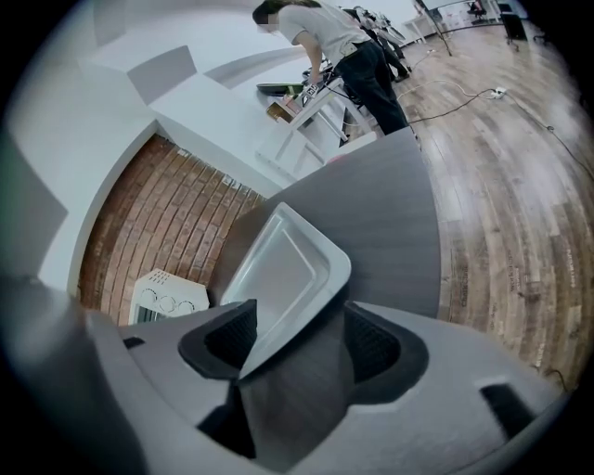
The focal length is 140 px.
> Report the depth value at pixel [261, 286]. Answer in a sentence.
I'd estimate 236 millimetres.
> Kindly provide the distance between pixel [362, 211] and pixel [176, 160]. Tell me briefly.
Best guess: 927 millimetres.
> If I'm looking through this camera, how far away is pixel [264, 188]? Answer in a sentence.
The camera is 801 millimetres from pixel [264, 188].
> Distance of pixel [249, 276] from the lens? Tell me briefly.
Depth: 289 millimetres.
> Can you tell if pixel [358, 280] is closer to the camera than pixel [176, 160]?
Yes
